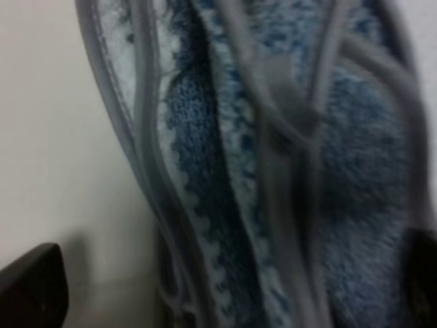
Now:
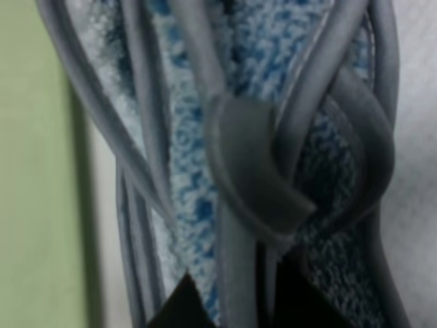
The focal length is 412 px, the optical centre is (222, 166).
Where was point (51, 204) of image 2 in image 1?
out of view
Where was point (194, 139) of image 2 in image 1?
moved
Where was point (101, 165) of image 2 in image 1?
out of view
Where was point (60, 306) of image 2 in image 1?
out of view
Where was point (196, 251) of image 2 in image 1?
moved
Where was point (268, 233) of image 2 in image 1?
moved
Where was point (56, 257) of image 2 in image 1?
out of view
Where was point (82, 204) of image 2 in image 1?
out of view
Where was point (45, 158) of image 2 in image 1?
out of view
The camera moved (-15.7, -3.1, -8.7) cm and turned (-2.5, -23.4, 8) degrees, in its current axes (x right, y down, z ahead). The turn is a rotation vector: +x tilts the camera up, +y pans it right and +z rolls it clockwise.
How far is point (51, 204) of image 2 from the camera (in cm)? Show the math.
Match in image 1: out of view, so can't triangulate
Depth by eye ≈ 18.6 cm
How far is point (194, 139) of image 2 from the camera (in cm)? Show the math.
Match in image 1: it moved, so can't triangulate
Depth by eye ≈ 8.4 cm
